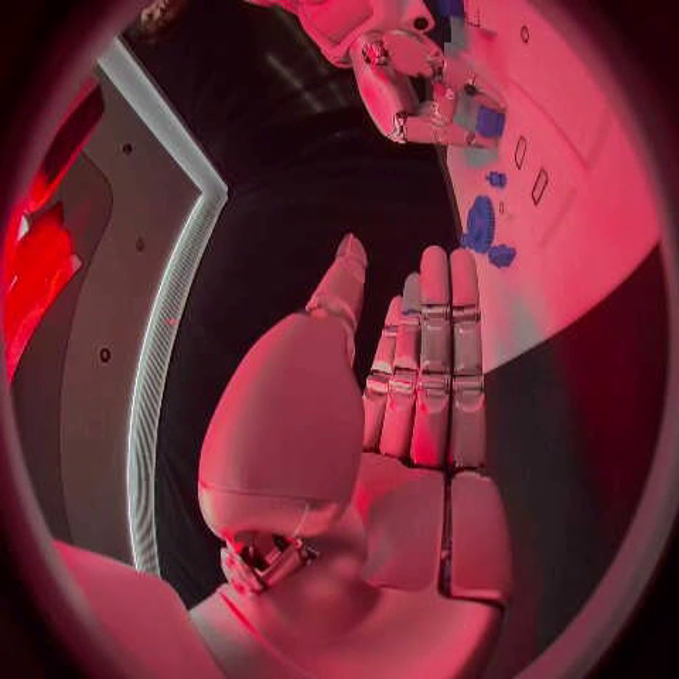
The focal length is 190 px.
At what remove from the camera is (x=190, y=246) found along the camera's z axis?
119.4 centimetres

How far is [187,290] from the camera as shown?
1169 mm

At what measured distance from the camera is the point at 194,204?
121.4 centimetres

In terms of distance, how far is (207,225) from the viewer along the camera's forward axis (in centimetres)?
127.9

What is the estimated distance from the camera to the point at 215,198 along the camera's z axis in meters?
1.329

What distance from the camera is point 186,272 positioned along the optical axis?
117.0cm
